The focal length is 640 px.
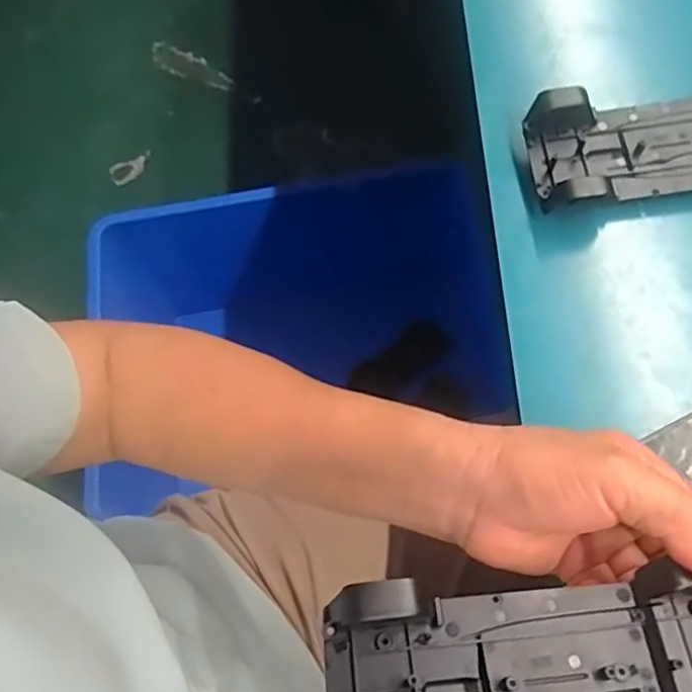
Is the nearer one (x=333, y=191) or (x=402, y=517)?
(x=402, y=517)

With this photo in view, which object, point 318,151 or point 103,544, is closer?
point 103,544

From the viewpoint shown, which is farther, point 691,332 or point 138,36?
point 138,36

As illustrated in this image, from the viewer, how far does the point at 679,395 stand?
1.142 feet

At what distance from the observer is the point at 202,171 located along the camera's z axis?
1561mm

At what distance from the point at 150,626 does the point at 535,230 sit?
31.9cm

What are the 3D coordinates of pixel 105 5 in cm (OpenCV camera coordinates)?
(-51.8, -73.3, 149.8)

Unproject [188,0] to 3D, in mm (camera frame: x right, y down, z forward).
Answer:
(-330, -729, 1460)

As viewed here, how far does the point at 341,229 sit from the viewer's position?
1020 mm

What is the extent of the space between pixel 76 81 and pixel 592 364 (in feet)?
4.89

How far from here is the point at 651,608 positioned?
0.797 feet

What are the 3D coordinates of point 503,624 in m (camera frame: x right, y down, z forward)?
(0.063, 0.111, 0.241)

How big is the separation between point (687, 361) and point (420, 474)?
0.19 meters

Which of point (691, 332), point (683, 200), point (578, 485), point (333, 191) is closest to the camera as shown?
point (578, 485)

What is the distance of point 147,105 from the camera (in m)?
1.53

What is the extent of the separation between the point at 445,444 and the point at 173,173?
1.44m

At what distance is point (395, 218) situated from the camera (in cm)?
100.7

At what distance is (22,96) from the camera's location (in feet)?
4.92

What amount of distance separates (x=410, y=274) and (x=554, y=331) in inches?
27.32

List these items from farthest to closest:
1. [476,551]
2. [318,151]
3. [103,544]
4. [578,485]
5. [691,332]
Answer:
[318,151]
[691,332]
[103,544]
[476,551]
[578,485]

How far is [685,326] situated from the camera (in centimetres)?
36.8

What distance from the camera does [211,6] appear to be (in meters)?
1.40

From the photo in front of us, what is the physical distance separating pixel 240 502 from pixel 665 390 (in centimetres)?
34.9
